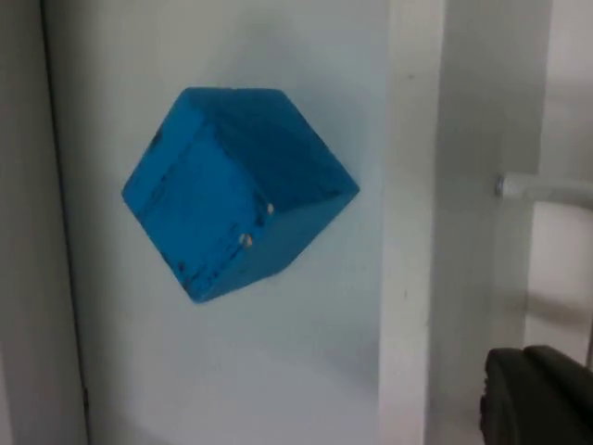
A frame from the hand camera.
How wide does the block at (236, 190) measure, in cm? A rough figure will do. 7 centimeters
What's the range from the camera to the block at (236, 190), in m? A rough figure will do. 0.17 meters
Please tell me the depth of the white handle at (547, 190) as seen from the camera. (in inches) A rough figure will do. 6 inches
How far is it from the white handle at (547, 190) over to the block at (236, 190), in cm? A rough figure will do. 9 centimeters
